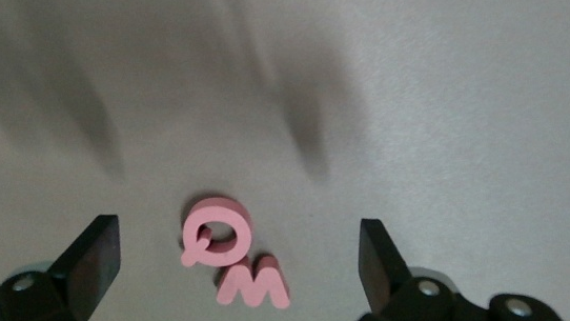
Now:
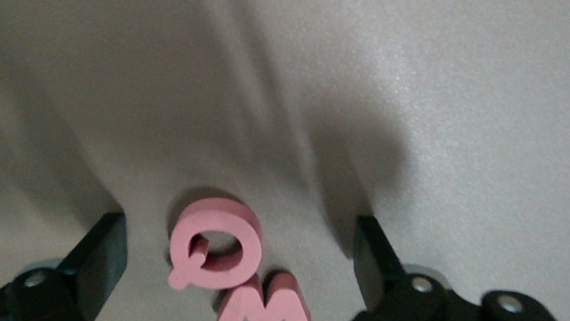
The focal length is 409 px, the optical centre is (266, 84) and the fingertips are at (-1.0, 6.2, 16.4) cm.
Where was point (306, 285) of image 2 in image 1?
[285, 266]
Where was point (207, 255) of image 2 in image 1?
[210, 240]
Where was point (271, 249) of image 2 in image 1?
[259, 237]
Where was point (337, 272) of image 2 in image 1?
[310, 255]
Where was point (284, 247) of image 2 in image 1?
[268, 236]
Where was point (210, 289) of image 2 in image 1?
[213, 267]
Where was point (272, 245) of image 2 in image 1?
[260, 234]
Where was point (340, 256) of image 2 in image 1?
[312, 243]
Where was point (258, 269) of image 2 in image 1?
[248, 252]
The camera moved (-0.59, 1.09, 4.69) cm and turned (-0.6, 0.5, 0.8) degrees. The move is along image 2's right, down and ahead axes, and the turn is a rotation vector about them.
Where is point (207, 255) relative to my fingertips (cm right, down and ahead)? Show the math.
Match in image 1: (210, 240)
Lens distortion: small
Corrected for the turn = (210, 240) rotated by (0.6, -0.5, -0.8) degrees = (209, 236)
Shift in y = 236 − 255 = -19 px
Pixels from centre = 236 − 84 = 152 px
Depth = (focal length × move down − pixels from centre × move ahead) / shift = (409 × 1.09 − 152 × 4.69) / (-19) = (445.81 − 712.88) / (-19) = -267.07 / (-19) = 14.1 cm
Right of the camera = (x − centre x) × depth / focal length = (207 − 266) × 14.1 / 409 = -2.0 cm
Down from the camera = (y − centre y) × depth / focal length = (255 − 84) × 14.1 / 409 = 5.9 cm
From the fingertips = (right, down, depth) − fingertips = (-2.0, 5.9, 14.1) − (-1.0, 6.2, 16.4) = (-1.0, -0.3, -2.3) cm
Between the fingers? yes
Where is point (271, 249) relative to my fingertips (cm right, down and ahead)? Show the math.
Match in image 1: (259, 237)
Lens distortion: small
Corrected for the turn = (259, 237) rotated by (0.6, -0.5, -0.8) degrees = (258, 232)
Shift in y = 232 − 249 = -17 px
Pixels from centre = 232 − 84 = 148 px
Depth = (focal length × move down − pixels from centre × move ahead) / shift = (409 × 1.09 − 148 × 4.69) / (-17) = (445.81 − 694.12) / (-17) = -248.31 / (-17) = 14.6 cm
Right of the camera = (x − centre x) × depth / focal length = (271 − 266) × 14.6 / 409 = 0.2 cm
Down from the camera = (y − centre y) × depth / focal length = (249 − 84) × 14.6 / 409 = 5.9 cm
From the fingertips = (right, down, depth) − fingertips = (0.2, 5.9, 14.6) − (-1.0, 6.2, 16.4) = (1.2, -0.3, -1.8) cm
Between the fingers? yes
